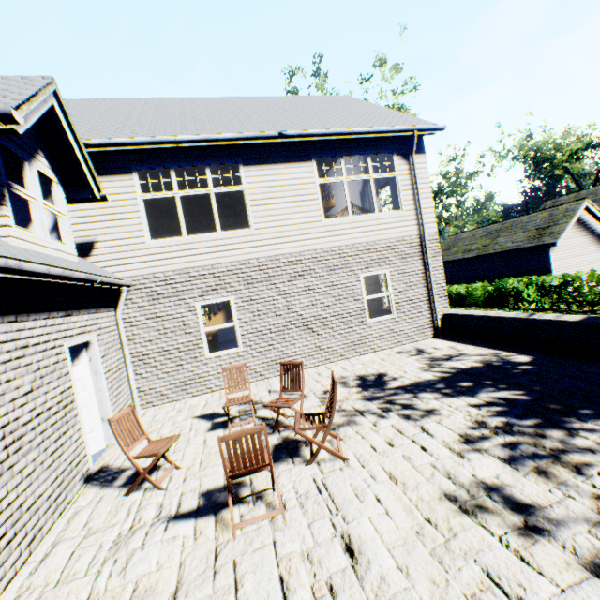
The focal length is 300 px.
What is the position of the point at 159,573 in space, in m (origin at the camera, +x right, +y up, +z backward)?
(-1.37, -2.66, -2.92)

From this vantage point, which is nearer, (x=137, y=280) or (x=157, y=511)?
(x=157, y=511)

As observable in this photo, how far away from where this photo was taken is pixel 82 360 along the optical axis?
587cm

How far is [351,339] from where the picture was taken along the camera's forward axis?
31.0 ft

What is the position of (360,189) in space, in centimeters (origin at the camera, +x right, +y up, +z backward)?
(289, 526, -1433)

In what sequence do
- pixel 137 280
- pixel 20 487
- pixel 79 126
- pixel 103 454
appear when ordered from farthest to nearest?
pixel 79 126
pixel 137 280
pixel 103 454
pixel 20 487

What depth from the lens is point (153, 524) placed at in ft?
11.8

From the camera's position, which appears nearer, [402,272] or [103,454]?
[103,454]

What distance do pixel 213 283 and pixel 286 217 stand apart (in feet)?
9.46

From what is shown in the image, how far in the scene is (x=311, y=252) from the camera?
9133mm

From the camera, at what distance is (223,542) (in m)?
3.16

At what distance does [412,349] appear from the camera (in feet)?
30.3

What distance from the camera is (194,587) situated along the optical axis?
2.71 metres

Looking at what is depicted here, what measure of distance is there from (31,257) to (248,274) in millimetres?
4982

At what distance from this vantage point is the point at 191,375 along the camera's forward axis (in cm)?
829

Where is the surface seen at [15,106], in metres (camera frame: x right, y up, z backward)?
(-3.87, 2.63, -4.08)

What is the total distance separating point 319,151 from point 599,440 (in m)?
8.90

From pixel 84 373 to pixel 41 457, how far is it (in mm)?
2210

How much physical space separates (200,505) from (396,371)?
526 centimetres

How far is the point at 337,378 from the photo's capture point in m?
7.76

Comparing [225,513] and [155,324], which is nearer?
[225,513]

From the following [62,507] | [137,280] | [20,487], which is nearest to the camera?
[20,487]

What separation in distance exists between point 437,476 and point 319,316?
5937 mm
